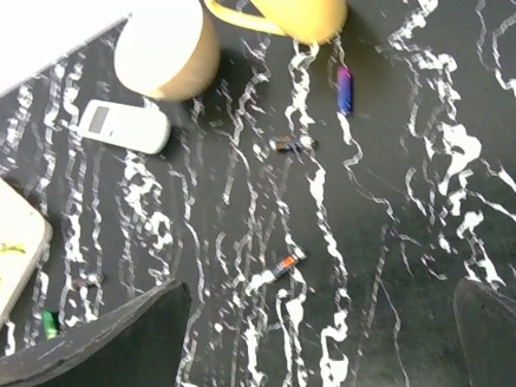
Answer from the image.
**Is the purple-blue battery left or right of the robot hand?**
right

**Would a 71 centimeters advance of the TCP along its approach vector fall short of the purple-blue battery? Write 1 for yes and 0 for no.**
0

